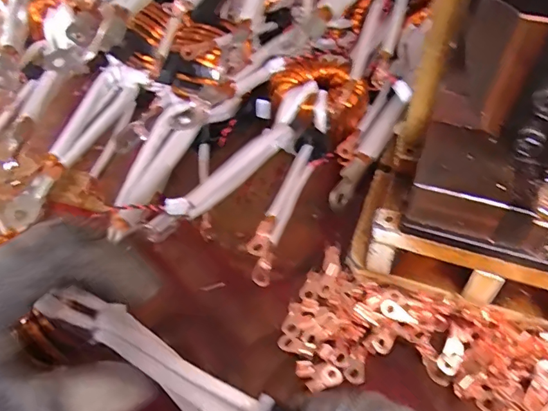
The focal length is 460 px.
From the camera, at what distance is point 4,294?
0.173 metres

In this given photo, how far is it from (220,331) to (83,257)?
0.148m

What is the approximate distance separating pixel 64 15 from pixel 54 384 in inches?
16.33

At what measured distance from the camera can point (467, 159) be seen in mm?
268

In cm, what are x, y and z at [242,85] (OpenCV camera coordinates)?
(-2.6, -10.0, 39.0)

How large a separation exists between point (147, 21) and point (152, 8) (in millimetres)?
17

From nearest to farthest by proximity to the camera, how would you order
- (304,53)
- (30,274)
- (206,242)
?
(30,274), (206,242), (304,53)

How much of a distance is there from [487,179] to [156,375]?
8.18 inches

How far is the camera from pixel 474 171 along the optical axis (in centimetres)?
26.1

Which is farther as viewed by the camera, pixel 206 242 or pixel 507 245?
pixel 206 242

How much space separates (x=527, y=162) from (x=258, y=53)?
220 millimetres

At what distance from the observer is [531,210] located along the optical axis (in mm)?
242

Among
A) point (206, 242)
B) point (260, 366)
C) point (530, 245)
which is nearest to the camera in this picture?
point (530, 245)

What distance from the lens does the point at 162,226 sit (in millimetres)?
314

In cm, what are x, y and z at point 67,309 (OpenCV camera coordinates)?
(-11.6, 5.9, 26.1)

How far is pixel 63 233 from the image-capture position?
17.8 cm

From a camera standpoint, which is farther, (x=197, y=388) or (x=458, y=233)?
(x=458, y=233)

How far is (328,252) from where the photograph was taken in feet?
1.129

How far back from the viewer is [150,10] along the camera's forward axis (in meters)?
0.405

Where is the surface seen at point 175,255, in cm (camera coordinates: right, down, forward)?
(-7.4, 3.7, 34.9)

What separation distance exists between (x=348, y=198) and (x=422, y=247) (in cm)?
10.4

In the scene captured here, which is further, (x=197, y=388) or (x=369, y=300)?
(x=369, y=300)

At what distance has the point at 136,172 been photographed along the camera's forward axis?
1.232 feet
